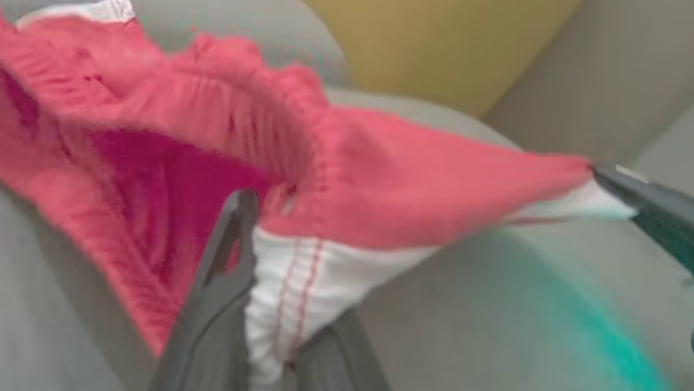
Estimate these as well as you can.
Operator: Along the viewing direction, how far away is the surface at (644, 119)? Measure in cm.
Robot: 82.3
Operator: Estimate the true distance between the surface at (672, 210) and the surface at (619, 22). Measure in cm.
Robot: 66.1
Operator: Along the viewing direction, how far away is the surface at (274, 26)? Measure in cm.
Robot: 58.5
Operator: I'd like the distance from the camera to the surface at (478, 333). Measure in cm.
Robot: 24.7
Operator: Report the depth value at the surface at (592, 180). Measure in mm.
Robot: 284
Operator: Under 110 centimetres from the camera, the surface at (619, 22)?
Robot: Yep
